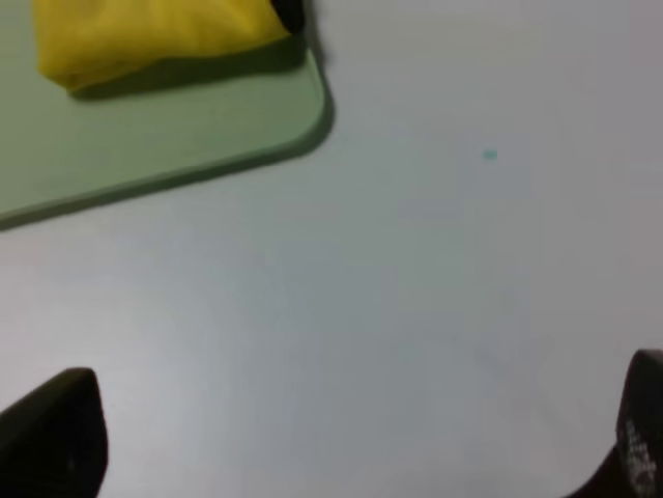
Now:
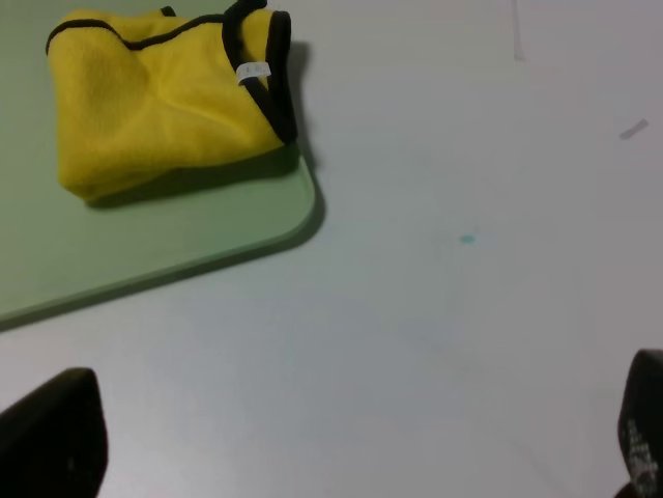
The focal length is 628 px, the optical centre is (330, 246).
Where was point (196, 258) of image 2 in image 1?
[192, 163]
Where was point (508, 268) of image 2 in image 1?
[532, 188]
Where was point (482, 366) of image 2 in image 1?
[496, 294]
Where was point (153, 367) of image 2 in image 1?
[147, 281]
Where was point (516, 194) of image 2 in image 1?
[547, 104]
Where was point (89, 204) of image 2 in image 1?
[73, 95]
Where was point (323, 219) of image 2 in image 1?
[333, 124]
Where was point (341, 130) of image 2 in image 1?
[355, 19]
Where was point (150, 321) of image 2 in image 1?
[143, 230]
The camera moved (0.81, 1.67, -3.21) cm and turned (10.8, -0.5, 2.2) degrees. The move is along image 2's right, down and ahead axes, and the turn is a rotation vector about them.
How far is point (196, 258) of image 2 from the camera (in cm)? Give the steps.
Match in image 1: (192, 163)
Lens distortion: small
Corrected for the turn = (192, 163) rotated by (-10.8, 0.5, -2.2) degrees = (198, 287)
Shift in y = 287 - 258 = 29 px
Pixels from centre = 287 - 246 = 41 px
Depth = (focal length × move down - pixels from centre × move ahead) / shift = (628 × 1.67 - 41 × (-3.21)) / 29 = (1048.76 - (-131.61)) / 29 = 1180.37 / 29 = 40.7 cm
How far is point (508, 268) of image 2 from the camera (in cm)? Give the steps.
Match in image 1: (532, 188)
Lens distortion: small
Corrected for the turn = (532, 188) rotated by (-10.8, 0.5, -2.2) degrees = (538, 299)
Shift in y = 299 - 268 = 31 px
Pixels from centre = 299 - 246 = 53 px
Depth = (focal length × move down - pixels from centre × move ahead) / shift = (628 × 1.67 - 53 × (-3.21)) / 31 = (1048.76 - (-170.13)) / 31 = 1218.89 / 31 = 39.3 cm
